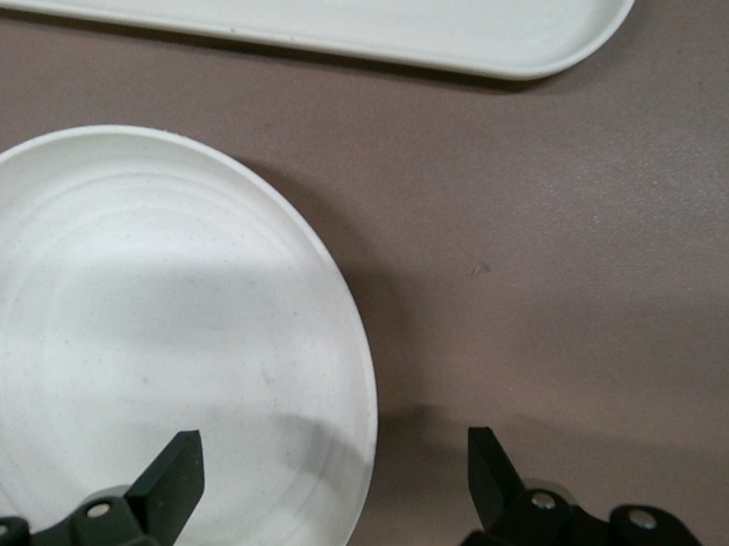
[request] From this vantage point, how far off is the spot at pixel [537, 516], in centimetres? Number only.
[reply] 9.8
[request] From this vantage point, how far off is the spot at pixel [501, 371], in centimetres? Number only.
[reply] 16.5
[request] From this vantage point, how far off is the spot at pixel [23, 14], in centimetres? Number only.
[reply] 18.6
